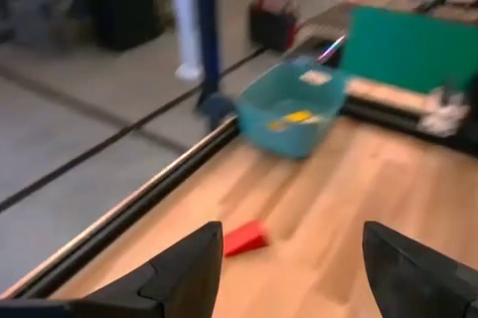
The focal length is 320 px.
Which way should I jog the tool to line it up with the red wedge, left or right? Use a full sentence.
In this image, the red wedge sits on the gripper's left.
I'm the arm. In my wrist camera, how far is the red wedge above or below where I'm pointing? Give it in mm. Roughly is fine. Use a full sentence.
According to the wrist camera, the red wedge sits relative to the claw's center line at 142 mm down.
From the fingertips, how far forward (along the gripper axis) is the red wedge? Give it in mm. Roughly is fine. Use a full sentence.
Looking down the gripper's axis, the fingertips are behind the red wedge by 244 mm.
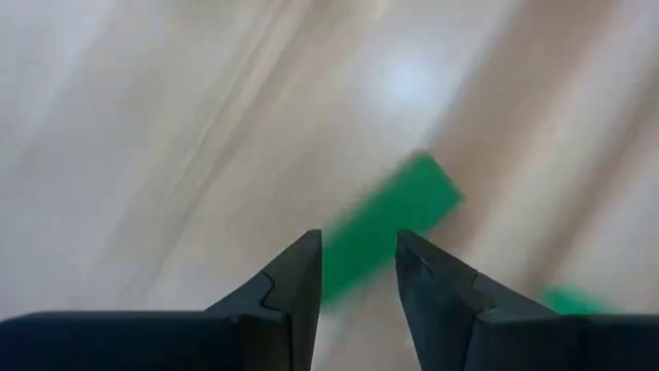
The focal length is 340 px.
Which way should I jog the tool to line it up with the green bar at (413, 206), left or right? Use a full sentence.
In this image, the green bar at (413, 206) sits on the gripper's right.
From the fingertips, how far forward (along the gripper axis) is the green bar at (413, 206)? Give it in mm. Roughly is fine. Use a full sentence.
Looking down the gripper's axis, the fingertips are behind the green bar at (413, 206) by 34 mm.
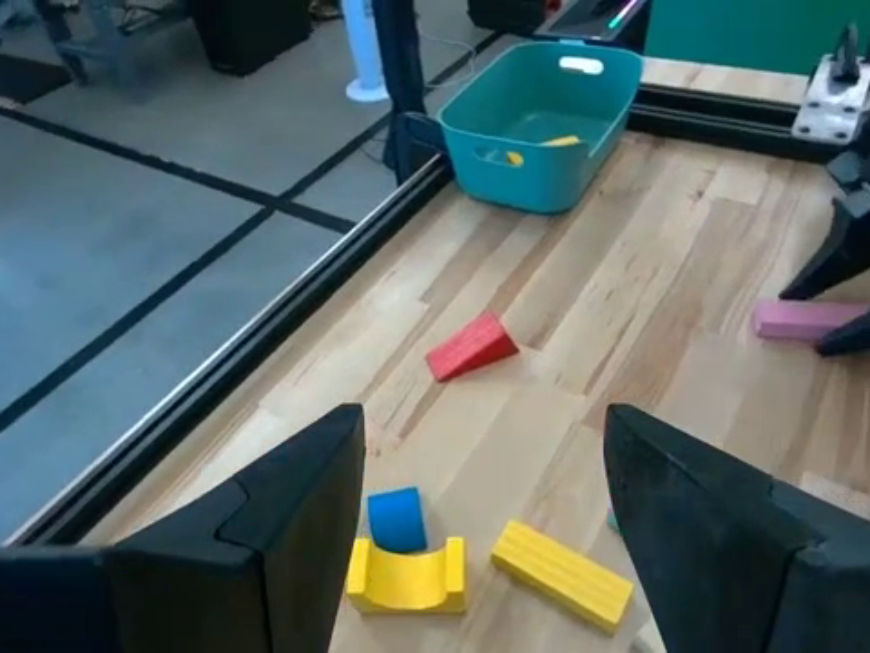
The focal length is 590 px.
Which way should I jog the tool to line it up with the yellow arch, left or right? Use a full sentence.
In this image, the yellow arch sits on the gripper's left.
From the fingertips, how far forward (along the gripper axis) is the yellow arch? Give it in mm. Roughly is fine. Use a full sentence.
Looking down the gripper's axis, the fingertips are behind the yellow arch by 158 mm.
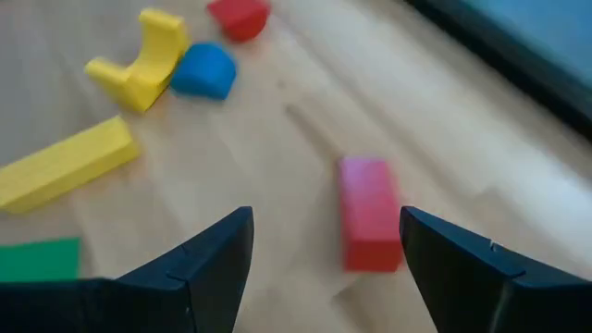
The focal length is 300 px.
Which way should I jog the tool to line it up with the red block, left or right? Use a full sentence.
In this image, the red block sits on the gripper's right.
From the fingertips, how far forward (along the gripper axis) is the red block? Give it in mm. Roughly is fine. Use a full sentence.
Looking down the gripper's axis, the fingertips are behind the red block by 34 mm.
